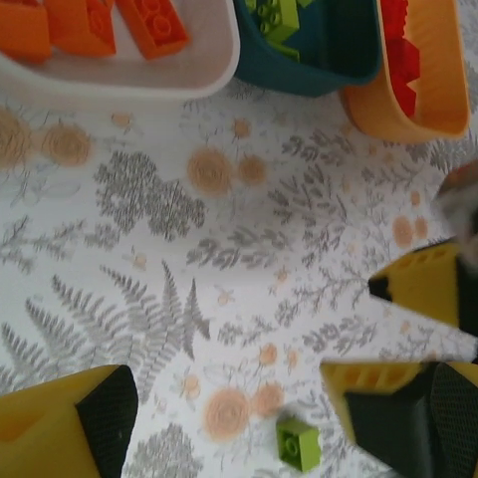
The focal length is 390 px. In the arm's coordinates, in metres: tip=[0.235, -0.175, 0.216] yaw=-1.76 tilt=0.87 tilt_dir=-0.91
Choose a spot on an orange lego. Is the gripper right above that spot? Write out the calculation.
Orange lego: pixel (15, 24)
Where the gripper would land: (90, 334)
Gap right in the image: about -0.058 m
Gap up in the image: about 0.178 m
Image right, in the arm's axes = (cos(yaw), sin(yaw)) = (cos(-1.76), sin(-1.76)) = (-0.188, -0.982)
Image up, in the arm's axes = (-sin(yaw), cos(yaw)) = (0.982, -0.188)
Move = gap right * image right + gap up * image up = -0.058 * (-0.188, -0.982) + 0.178 * (0.982, -0.188) = (0.186, 0.023) m
Goal = tip + move = (0.235, -0.175) + (0.186, 0.023) = (0.421, -0.152) m
Distance to move = sqrt(0.186^2 + 0.023^2) = 0.187 m
Lined up (within 0.02 m)? 0.187 >= 0.02, so no
